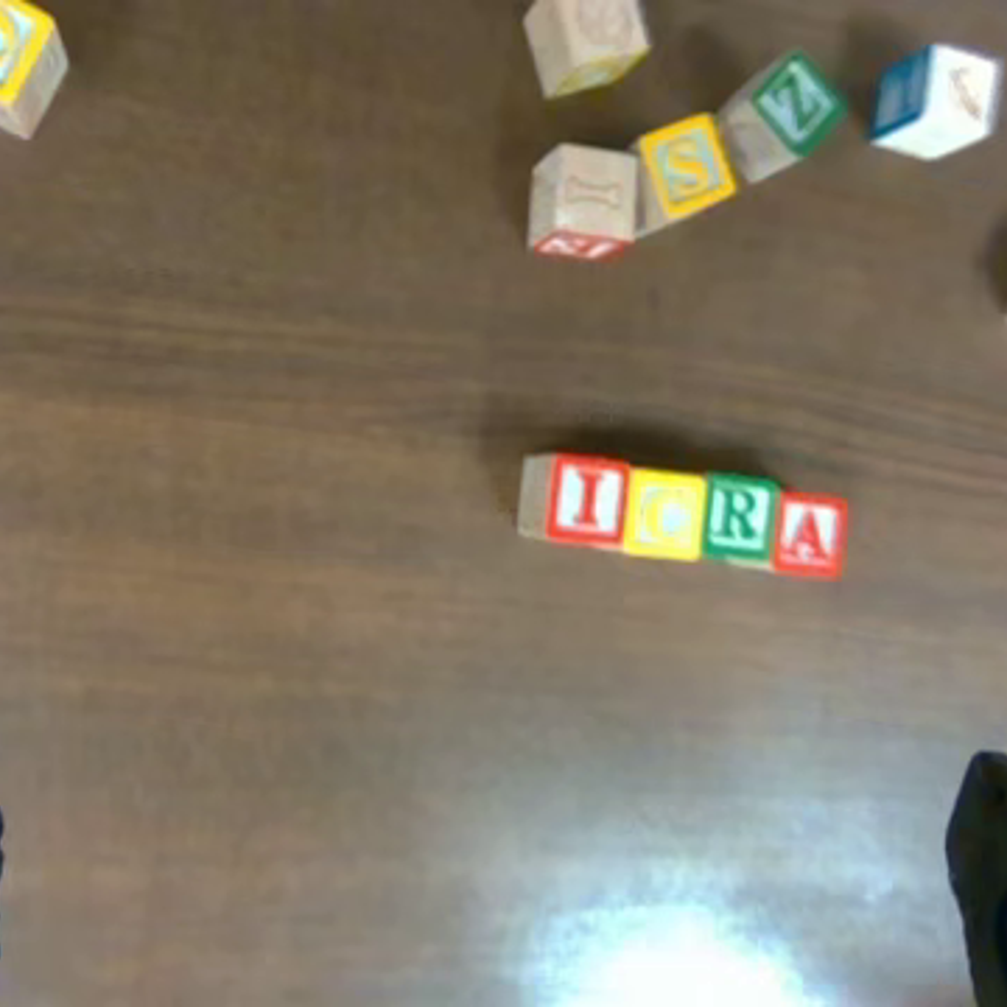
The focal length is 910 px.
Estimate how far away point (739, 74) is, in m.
0.364
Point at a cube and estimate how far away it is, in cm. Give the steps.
Location: (944, 85)
Opposite edges: (879, 91), (997, 114)
Apparent size = sqrt((997 - 879)^2 + (114 - 91)^2) = 120 px
Actual size: about 4.5 cm
Distance = focal length * actual size / apparent size = 910 * 4.5 / 120 = 34.1 cm
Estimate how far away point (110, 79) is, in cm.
30.5
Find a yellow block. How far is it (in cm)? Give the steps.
Location: (664, 504)
Opposite edges: (660, 559), (669, 472)
Apparent size = sqrt((669 - 660)^2 + (559 - 472)^2) = 87 px
Actual size: about 3.1 cm
Distance = focal length * actual size / apparent size = 910 * 3.1 / 87 = 32.4 cm
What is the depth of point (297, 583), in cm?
32.5
